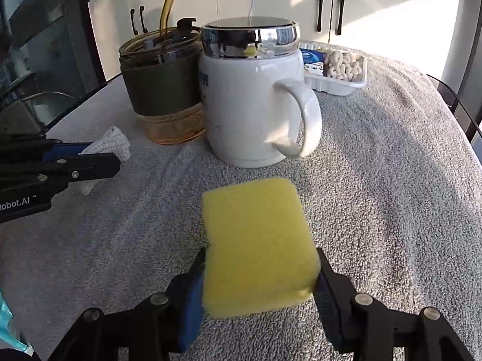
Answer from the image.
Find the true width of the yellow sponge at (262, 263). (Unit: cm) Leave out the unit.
4.9
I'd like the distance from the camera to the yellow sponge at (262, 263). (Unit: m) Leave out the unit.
0.101
